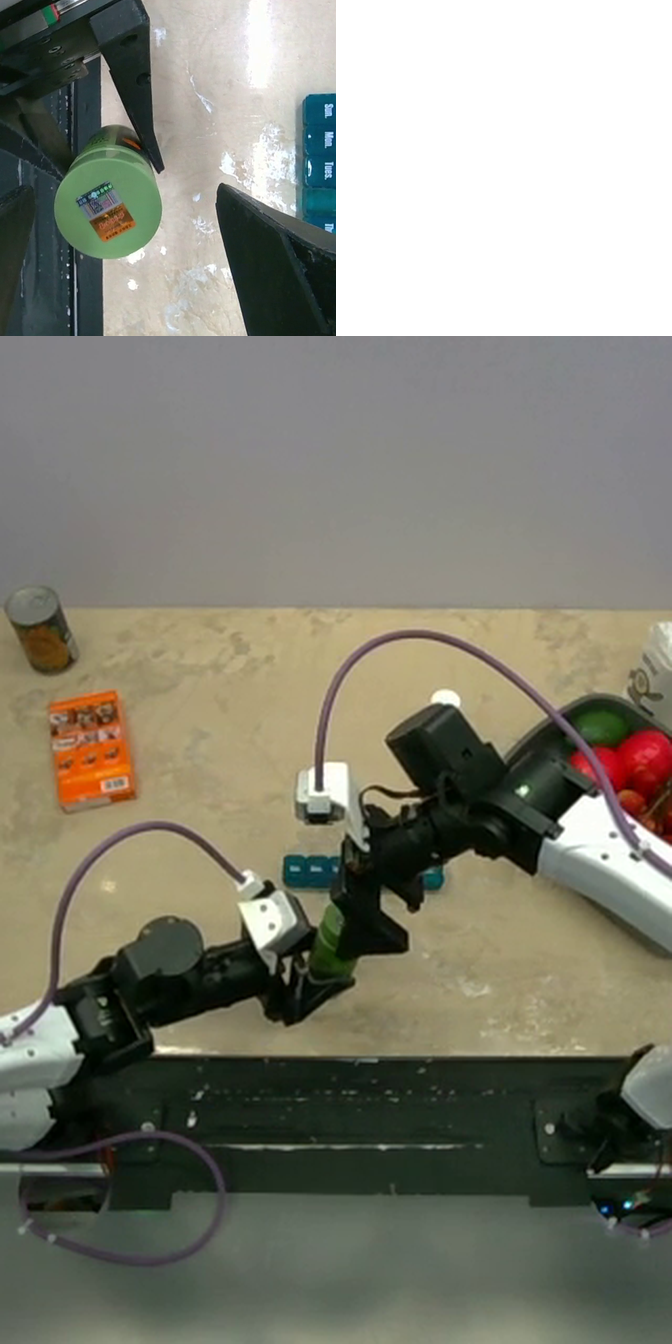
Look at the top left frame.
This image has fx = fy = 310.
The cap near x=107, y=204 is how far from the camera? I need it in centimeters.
14.2 cm

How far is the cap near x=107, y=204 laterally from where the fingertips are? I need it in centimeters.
0.8 cm to the left

